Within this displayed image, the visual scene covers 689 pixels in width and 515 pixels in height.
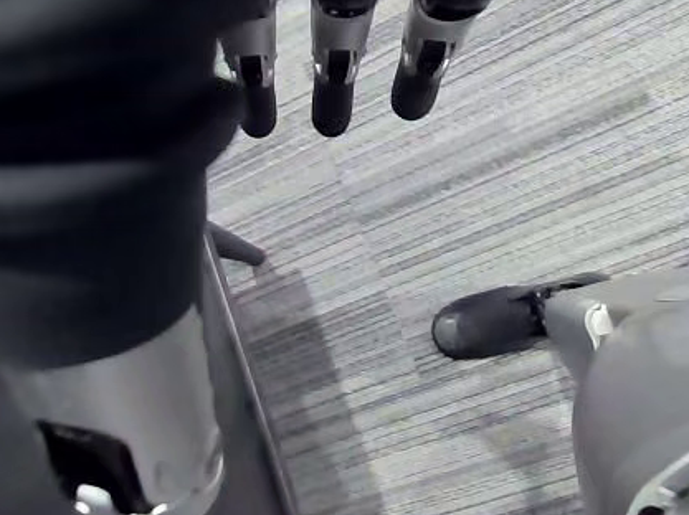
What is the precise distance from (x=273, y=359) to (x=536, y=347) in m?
0.316

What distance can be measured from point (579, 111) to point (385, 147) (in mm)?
218

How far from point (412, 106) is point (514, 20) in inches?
21.15

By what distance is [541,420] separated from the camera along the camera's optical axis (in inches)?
22.59

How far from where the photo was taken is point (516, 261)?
59.6 cm

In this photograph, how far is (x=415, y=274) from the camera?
0.622 m

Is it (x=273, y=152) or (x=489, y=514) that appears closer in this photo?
(x=489, y=514)

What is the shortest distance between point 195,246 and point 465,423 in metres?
0.584

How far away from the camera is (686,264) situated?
559mm

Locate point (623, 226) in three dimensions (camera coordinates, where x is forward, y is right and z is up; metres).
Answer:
(0.574, 0.295, 0.034)

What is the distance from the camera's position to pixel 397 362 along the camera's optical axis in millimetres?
618

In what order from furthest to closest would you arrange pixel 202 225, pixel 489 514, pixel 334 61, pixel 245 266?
pixel 245 266 → pixel 489 514 → pixel 334 61 → pixel 202 225

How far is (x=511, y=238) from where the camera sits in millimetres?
600

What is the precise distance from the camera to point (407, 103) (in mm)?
174

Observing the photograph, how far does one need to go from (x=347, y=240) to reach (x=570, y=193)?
258 millimetres

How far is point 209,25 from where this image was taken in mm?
45

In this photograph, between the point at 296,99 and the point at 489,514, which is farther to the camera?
the point at 296,99

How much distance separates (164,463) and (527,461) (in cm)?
58.4

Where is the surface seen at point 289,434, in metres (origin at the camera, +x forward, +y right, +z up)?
(0.645, -0.072, -0.228)

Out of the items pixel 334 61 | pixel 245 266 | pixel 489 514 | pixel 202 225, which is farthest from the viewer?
pixel 245 266

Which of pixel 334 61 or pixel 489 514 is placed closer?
pixel 334 61

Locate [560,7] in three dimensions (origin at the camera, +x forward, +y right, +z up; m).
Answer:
(0.613, 0.252, 0.296)

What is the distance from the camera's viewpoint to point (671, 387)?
0.147m
